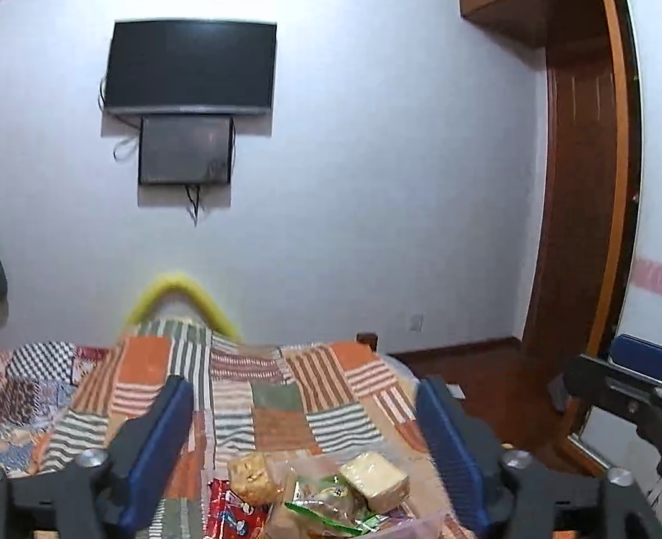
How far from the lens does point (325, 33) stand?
1.577 m

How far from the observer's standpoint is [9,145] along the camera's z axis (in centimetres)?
120.3

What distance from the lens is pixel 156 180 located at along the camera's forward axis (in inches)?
56.30

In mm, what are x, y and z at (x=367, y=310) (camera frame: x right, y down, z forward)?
(193, 210, 1990)

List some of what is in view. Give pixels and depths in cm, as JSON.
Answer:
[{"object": "wooden wardrobe", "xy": [586, 158], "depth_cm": 177.1}]

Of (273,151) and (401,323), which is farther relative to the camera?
(401,323)

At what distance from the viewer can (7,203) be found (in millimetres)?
1255

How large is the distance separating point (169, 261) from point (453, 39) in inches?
74.32

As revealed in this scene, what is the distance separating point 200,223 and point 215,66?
27.25 inches

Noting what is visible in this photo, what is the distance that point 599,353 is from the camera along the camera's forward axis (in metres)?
1.159

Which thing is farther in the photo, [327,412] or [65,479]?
[327,412]

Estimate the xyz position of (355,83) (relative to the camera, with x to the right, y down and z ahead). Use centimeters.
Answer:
(12.6, -88.6, 168.2)

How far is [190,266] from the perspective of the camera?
5.363 feet

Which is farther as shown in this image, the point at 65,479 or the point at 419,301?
the point at 419,301

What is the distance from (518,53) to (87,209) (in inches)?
100.97

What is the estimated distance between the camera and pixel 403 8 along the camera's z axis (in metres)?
1.658

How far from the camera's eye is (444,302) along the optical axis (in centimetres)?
215.0

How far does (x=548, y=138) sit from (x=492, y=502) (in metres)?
2.529
